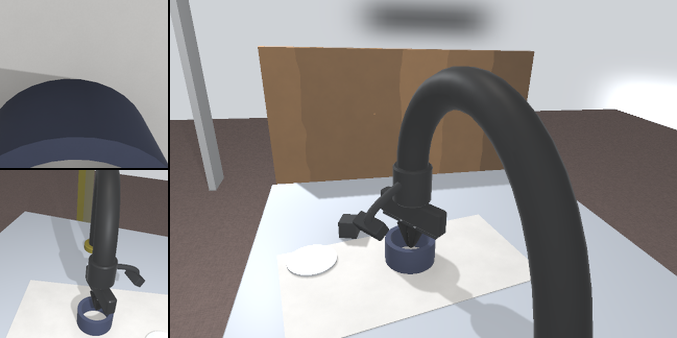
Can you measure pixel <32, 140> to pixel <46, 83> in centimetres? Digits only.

4.5

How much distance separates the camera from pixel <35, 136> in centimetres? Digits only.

8.4

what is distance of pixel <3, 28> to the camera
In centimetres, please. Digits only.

11.1

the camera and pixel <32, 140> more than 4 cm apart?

yes

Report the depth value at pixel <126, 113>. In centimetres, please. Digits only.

11.0

